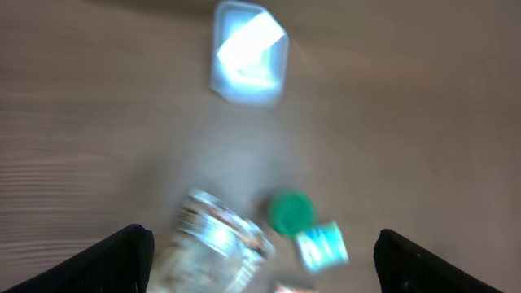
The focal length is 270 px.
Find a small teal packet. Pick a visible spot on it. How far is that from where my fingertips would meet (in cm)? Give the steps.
Where the fingertips would meet: pixel (258, 241), depth ≈ 9.5 cm
Small teal packet: pixel (322, 249), depth ≈ 43.3 cm
Forward = object depth - fingertip depth = 43.3 - 9.5 = 33.8 cm
Right of the fingertips ≈ 10.2 cm
Down from the fingertips ≈ 13.4 cm
Total distance = √(forward² + right² + down²) = √(33.8² + 10.2² + 13.4²) = 37.8 cm
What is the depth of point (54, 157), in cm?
38.3
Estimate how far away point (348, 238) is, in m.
0.481
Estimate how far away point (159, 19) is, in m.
0.464
